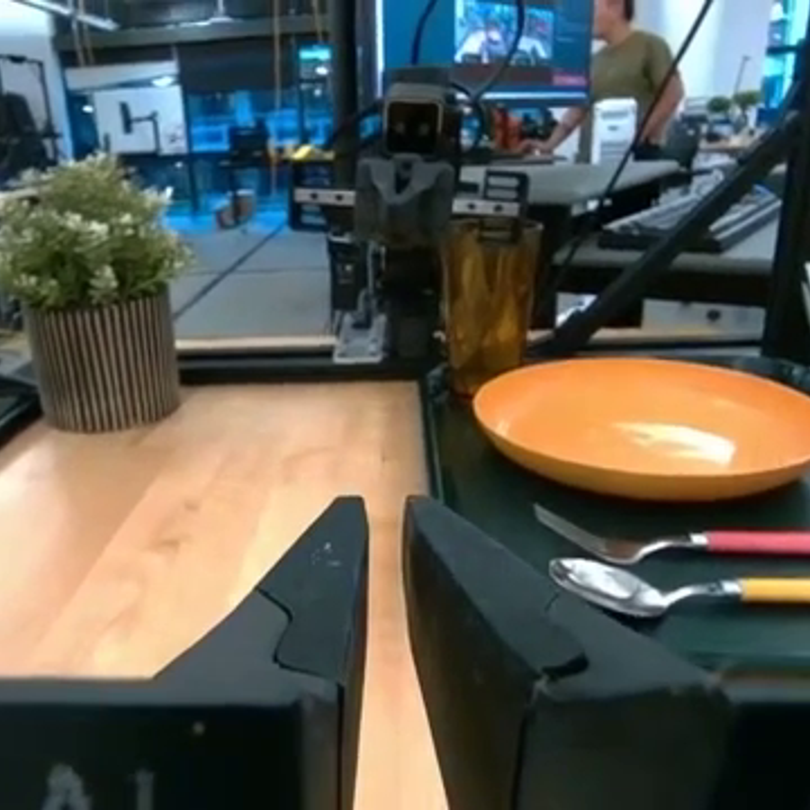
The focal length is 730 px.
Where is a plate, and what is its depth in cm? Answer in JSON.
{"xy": [642, 428], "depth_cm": 58.6}
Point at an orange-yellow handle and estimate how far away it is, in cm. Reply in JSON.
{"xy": [772, 592], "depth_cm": 36.9}
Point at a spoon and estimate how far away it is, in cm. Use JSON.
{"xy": [601, 583], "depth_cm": 37.5}
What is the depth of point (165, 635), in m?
0.381
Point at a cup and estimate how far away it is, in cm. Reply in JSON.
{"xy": [487, 266], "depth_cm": 60.8}
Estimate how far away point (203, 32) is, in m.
5.031
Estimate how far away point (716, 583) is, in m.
0.380
